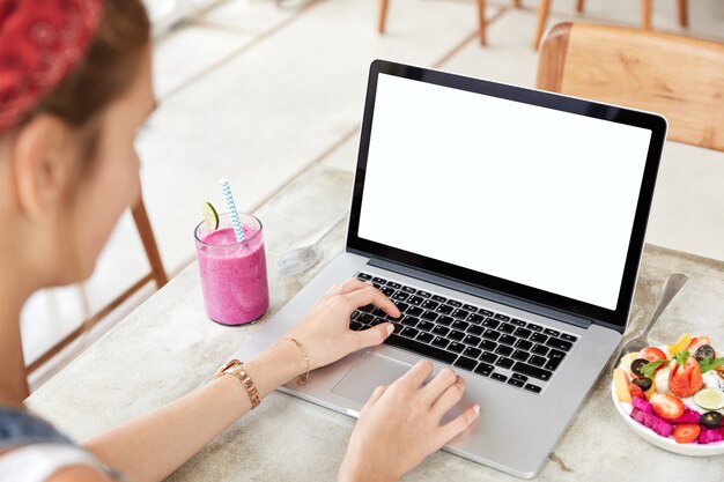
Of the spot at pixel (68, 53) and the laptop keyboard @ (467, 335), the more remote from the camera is the laptop keyboard @ (467, 335).
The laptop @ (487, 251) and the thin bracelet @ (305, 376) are 0.3 metres apart.
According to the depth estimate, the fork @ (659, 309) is 1.7 metres from the camera.
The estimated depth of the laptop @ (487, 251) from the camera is 1.7 metres.
